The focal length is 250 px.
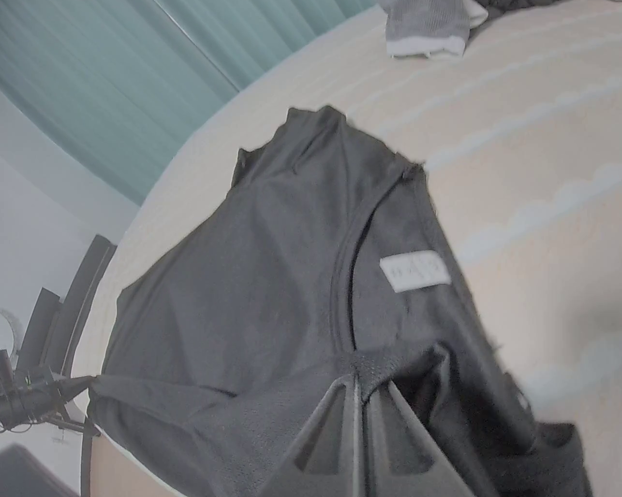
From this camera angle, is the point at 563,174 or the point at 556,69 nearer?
the point at 563,174

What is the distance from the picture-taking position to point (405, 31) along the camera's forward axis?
0.833ft

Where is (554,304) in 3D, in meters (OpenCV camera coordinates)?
(0.103, 0.025, 0.075)

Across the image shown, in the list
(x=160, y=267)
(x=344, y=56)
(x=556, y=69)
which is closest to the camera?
(x=556, y=69)

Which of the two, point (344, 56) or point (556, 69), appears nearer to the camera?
point (556, 69)

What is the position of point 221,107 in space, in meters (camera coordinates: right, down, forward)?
(-0.641, -0.951, 1.568)

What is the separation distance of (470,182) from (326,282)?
4.32 inches

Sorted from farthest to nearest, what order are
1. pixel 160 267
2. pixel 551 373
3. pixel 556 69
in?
pixel 160 267
pixel 556 69
pixel 551 373

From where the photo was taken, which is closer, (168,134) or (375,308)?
(375,308)

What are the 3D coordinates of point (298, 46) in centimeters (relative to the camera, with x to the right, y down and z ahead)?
(-11.8, -116.6, 122.7)

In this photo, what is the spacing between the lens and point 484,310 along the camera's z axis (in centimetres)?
9.5

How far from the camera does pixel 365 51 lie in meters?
0.389

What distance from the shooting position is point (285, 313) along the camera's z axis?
0.162 m

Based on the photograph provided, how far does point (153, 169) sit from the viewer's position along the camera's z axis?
2031mm

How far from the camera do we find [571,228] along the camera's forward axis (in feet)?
0.265

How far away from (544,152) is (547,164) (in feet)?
0.036

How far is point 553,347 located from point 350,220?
0.455 feet

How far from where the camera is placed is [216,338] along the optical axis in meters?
0.195

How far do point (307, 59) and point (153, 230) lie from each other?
0.640 metres

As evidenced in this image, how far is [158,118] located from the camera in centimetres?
162.7

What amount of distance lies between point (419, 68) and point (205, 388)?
0.390 meters

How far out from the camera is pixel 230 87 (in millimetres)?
1450

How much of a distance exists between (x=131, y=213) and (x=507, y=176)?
285.8 cm
